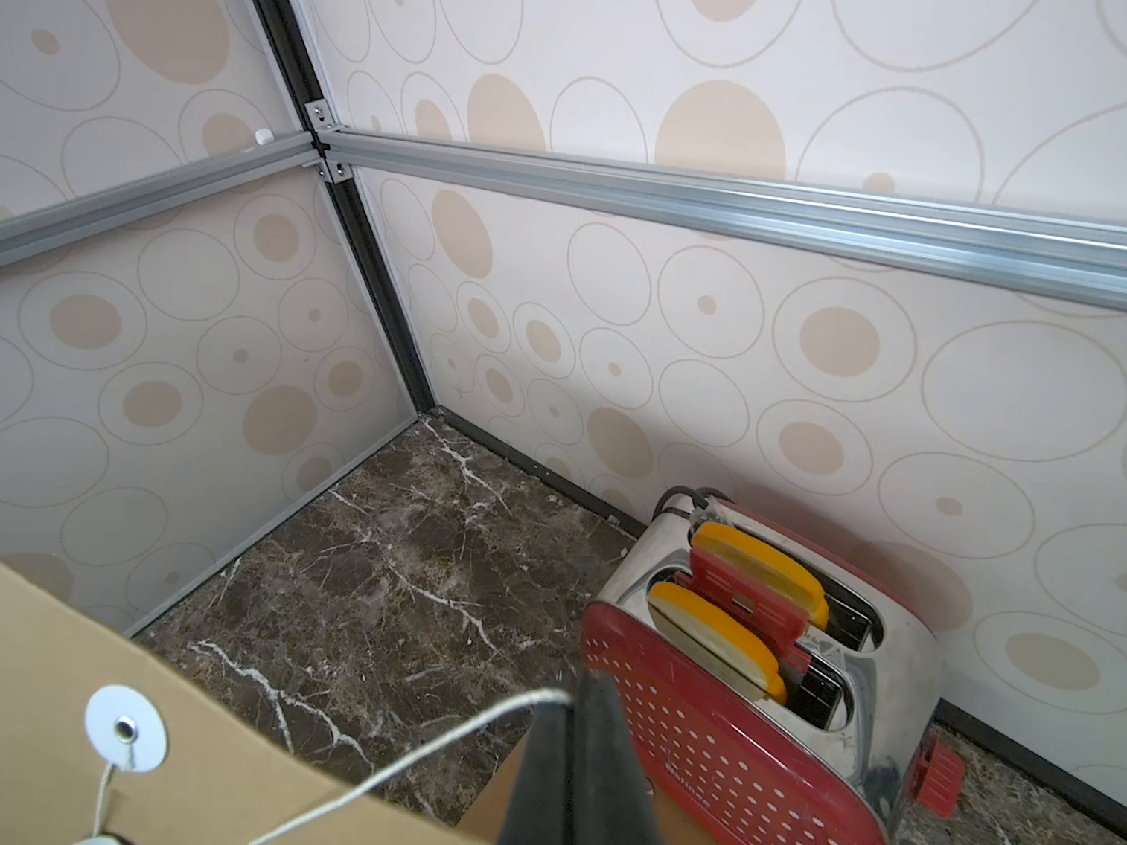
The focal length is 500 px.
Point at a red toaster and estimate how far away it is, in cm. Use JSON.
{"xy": [800, 785], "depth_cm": 30.7}
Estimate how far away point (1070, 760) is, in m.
0.452
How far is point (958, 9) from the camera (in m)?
0.256
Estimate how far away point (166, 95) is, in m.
0.543
